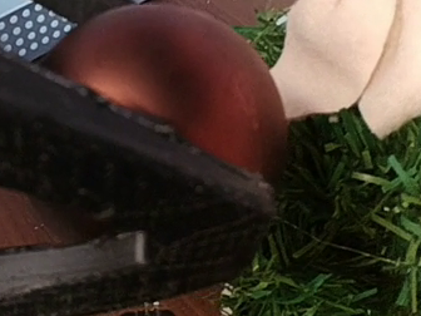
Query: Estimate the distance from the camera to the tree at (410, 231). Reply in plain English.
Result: Approximately 9.8 centimetres.
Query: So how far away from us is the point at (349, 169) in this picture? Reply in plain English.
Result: Roughly 11.1 centimetres.
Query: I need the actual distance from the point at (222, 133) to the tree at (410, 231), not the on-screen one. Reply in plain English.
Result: Around 6.4 centimetres, point to point.
